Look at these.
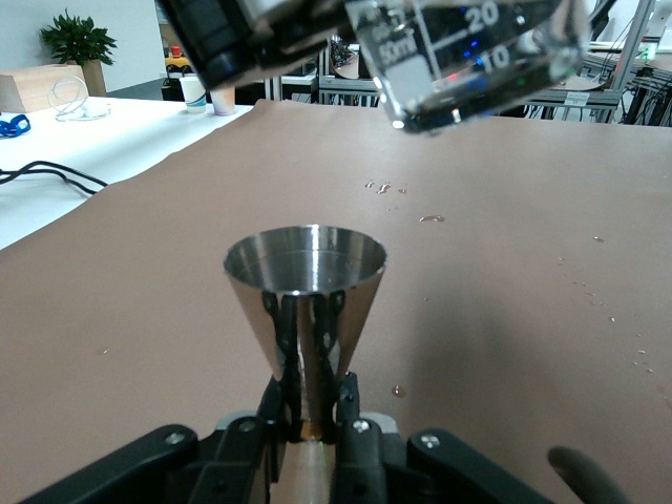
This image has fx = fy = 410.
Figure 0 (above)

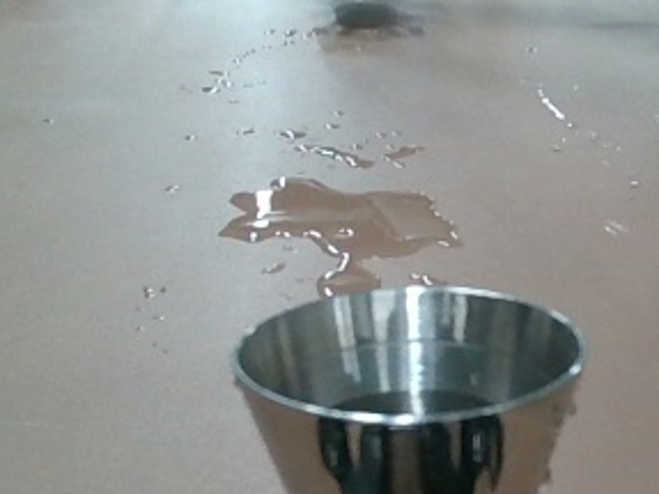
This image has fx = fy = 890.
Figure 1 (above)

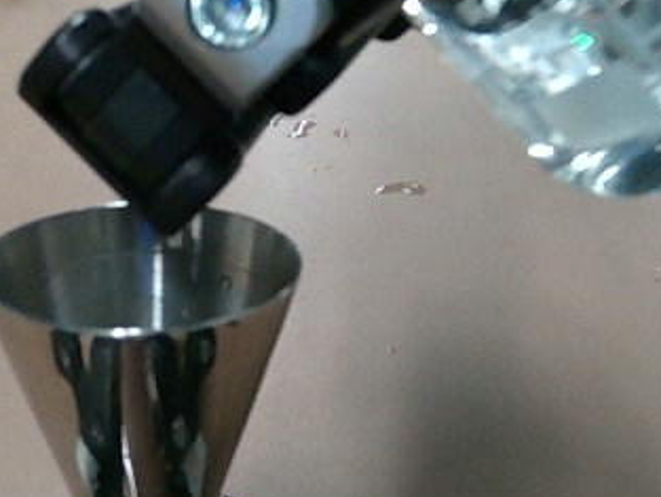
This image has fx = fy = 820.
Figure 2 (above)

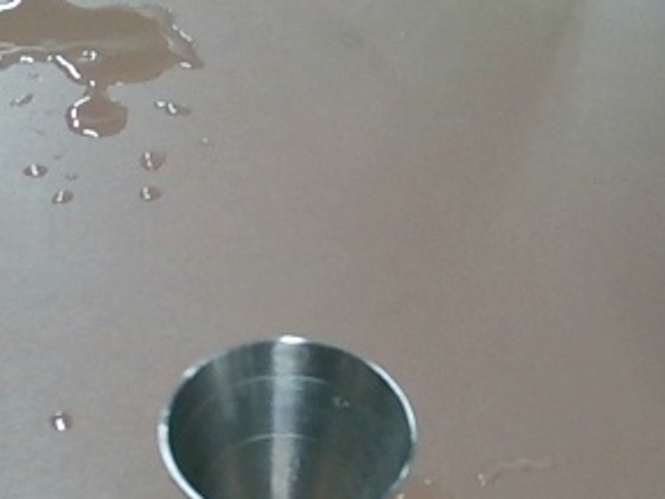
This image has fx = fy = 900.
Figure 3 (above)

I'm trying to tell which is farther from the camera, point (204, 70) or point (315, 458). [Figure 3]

point (204, 70)

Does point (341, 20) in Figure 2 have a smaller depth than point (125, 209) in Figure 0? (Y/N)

Y

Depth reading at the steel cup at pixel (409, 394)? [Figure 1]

12.9 cm

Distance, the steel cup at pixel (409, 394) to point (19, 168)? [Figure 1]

57.4 cm

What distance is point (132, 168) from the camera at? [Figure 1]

65.1 cm

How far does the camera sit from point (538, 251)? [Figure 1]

49.7 cm

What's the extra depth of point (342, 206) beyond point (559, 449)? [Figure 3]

10.9 cm

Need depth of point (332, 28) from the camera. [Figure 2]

12.1 cm

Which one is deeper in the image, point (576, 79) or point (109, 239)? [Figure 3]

point (576, 79)

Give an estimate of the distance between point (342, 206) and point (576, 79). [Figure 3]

20.1 cm

